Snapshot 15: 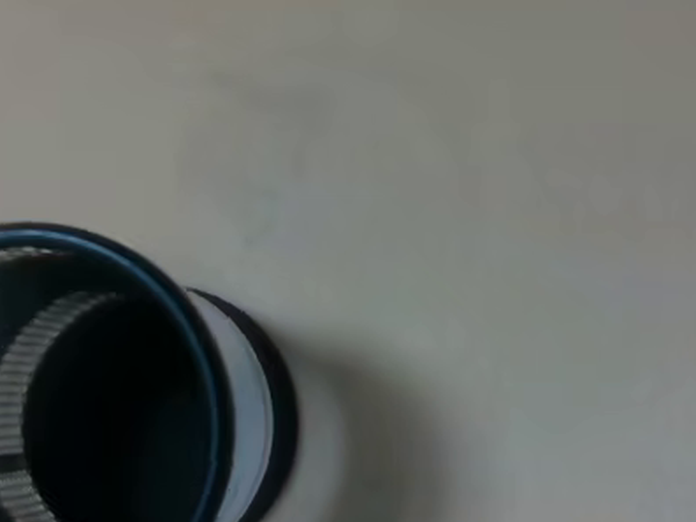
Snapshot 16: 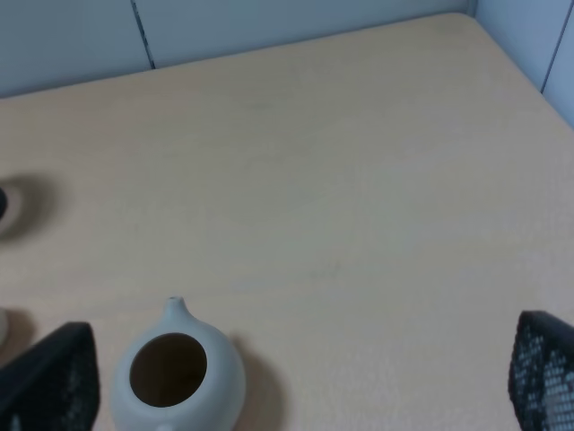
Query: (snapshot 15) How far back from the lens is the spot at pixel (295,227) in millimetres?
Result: 318
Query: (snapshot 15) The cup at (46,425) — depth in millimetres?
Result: 307
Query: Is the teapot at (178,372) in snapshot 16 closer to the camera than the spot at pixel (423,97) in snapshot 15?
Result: No
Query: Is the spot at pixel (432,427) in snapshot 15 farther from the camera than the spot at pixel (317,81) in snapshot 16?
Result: No
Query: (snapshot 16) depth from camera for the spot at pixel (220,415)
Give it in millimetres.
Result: 338
